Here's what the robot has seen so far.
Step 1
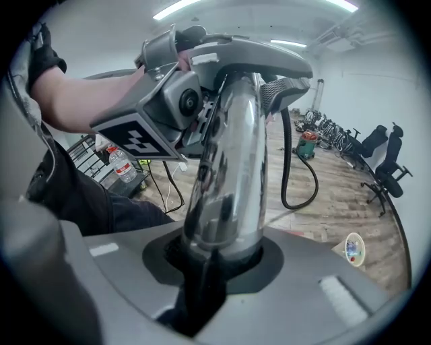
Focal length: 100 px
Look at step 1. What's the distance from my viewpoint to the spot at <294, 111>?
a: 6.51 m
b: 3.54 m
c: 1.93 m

b

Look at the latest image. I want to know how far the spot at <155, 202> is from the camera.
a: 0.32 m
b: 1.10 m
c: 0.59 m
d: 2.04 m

b

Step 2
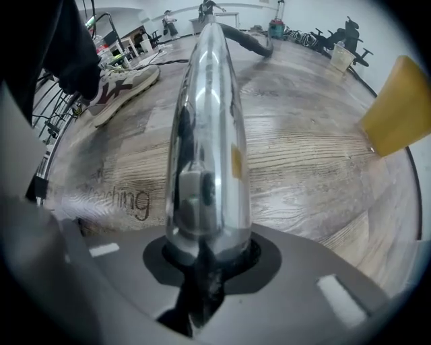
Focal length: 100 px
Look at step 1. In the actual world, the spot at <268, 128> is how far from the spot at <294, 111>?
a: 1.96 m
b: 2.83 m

b

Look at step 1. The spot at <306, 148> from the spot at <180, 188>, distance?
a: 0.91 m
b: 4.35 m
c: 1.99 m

c

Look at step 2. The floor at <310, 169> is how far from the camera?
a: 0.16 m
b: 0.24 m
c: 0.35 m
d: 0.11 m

d

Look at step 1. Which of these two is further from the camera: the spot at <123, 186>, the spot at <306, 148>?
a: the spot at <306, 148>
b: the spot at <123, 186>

a

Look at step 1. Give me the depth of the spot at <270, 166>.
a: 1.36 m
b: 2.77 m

a

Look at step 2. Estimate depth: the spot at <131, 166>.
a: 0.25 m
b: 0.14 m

b

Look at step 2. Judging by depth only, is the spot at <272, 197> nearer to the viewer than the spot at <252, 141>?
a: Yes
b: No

a

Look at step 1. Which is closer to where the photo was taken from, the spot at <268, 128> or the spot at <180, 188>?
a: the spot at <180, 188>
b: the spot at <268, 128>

a

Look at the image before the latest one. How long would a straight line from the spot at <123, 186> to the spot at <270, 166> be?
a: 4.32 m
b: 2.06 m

b

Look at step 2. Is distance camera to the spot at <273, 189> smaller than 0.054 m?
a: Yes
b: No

b

